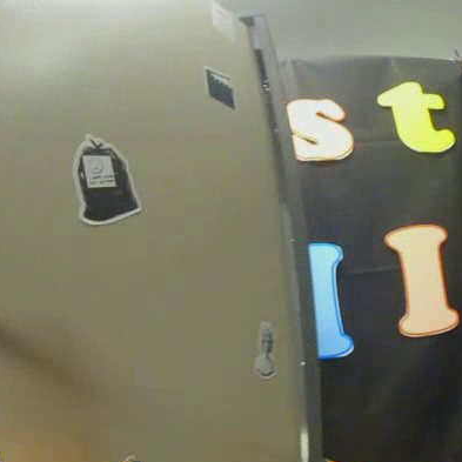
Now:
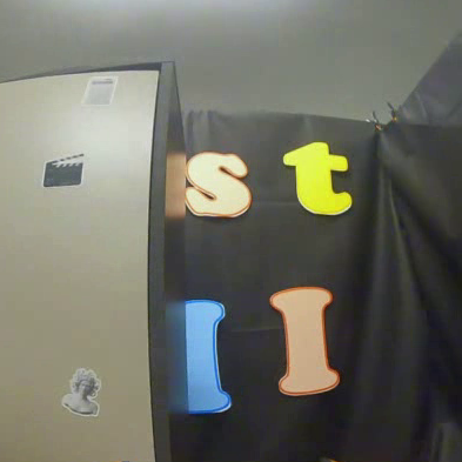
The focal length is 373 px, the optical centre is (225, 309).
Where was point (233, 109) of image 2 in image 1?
[317, 56]
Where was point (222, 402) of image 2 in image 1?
[345, 346]
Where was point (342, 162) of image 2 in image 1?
[438, 100]
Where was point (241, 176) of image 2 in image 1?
[339, 120]
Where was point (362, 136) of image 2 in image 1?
[451, 75]
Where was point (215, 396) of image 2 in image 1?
[339, 340]
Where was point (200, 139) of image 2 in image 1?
[290, 87]
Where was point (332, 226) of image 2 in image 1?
[438, 163]
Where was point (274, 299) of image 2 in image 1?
[389, 238]
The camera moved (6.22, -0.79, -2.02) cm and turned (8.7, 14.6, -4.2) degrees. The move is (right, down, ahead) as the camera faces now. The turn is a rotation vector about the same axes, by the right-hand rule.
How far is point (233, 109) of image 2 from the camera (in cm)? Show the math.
In image 1: (317, 56)
Lens distortion: too large to triangulate
Depth by eye ≈ 117.5 cm
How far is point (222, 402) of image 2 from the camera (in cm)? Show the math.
In image 1: (345, 346)
Lens distortion: too large to triangulate
Depth by eye ≈ 95.5 cm
